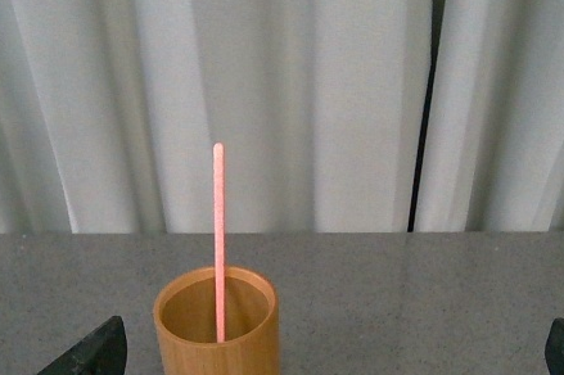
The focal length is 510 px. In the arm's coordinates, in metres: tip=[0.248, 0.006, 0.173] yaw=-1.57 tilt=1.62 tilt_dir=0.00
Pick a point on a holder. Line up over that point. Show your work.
Holder: at (220, 371)
Spot straight below the gripper: below the image
Offset right in the image ≈ -0.052 m
Offset up in the image ≈ 0.154 m
Image right, in the arm's axes = (cos(yaw), sin(yaw)) = (cos(-1.57), sin(-1.57)) = (0.001, -1.000)
Image up, in the arm's axes = (-sin(yaw), cos(yaw)) = (1.000, 0.001)
Move = offset right · image right + offset up · image up = -0.052 · (0.001, -1.000) + 0.154 · (1.000, 0.001) = (0.154, 0.052) m
Goal = tip + move = (0.248, 0.006) + (0.154, 0.052) = (0.402, 0.058) m
Distance to move = √(0.154² + 0.052²) = 0.163 m
Lined up before moving (within 0.02 m)? 0.163 ≥ 0.02, so no
